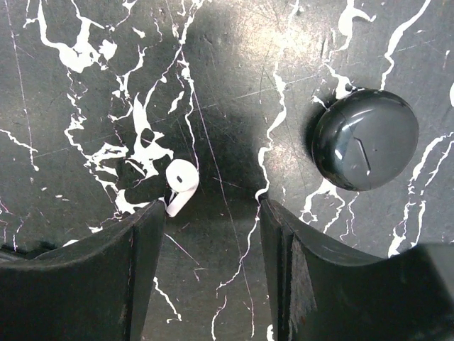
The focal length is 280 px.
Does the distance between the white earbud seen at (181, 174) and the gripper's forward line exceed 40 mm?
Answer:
No
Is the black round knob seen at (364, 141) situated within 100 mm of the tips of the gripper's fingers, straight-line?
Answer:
Yes
